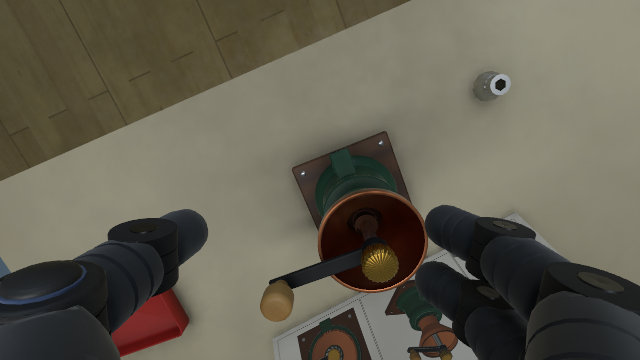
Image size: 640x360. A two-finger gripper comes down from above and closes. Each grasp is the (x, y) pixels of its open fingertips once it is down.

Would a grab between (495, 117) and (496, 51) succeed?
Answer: Yes

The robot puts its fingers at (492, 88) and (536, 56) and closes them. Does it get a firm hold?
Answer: No

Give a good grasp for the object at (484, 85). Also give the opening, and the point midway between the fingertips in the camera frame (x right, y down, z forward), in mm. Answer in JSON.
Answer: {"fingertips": [[465, 101], [509, 72]], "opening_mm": 63, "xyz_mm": [217, -121, 388]}

